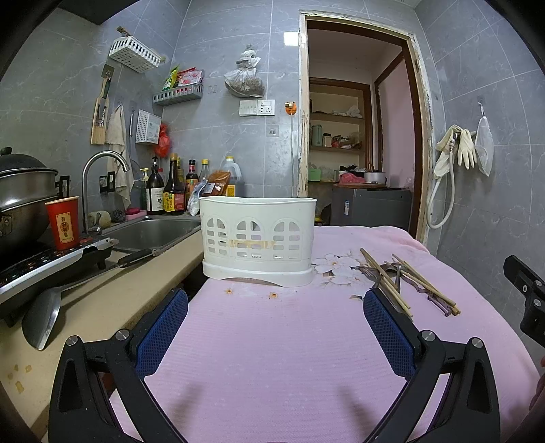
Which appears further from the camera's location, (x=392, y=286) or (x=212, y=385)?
(x=392, y=286)

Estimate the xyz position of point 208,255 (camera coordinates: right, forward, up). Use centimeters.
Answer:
(-10.7, 33.1, -4.1)

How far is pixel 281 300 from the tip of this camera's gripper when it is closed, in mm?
151

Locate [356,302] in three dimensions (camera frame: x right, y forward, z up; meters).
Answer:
(0.113, 0.257, -0.098)

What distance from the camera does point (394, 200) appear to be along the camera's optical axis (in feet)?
4.223

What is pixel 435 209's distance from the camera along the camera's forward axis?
89.8cm

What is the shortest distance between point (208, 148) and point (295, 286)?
87.5cm

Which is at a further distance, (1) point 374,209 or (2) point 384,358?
(1) point 374,209

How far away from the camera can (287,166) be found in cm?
94.3

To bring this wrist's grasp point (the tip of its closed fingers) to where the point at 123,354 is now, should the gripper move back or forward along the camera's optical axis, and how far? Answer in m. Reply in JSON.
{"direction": "back", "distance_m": 0.080}

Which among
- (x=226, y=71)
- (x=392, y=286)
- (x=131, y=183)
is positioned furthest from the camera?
(x=226, y=71)

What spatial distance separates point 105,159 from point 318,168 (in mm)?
2027

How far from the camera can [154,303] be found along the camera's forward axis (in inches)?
9.38

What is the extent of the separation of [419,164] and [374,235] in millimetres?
761

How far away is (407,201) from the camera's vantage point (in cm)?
128.6

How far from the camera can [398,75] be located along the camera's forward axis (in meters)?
1.189

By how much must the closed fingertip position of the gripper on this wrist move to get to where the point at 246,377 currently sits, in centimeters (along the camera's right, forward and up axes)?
(-2.3, 1.4, -9.1)

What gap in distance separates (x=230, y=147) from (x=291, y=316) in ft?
2.921

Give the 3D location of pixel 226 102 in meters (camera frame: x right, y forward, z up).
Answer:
(-0.237, 0.880, 0.634)

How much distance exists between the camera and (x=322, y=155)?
85.40 inches

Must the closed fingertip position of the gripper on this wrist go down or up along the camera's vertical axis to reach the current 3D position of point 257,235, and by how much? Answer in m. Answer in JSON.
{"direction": "up", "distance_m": 0.026}

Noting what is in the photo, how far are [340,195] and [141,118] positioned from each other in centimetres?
140.3

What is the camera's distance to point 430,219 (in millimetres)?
901

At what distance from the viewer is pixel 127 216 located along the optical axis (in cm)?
71.4

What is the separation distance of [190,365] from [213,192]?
0.779 metres

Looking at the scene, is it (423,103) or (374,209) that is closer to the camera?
(423,103)

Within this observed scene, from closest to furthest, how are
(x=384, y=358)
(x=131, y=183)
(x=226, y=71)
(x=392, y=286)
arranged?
(x=384, y=358), (x=392, y=286), (x=131, y=183), (x=226, y=71)
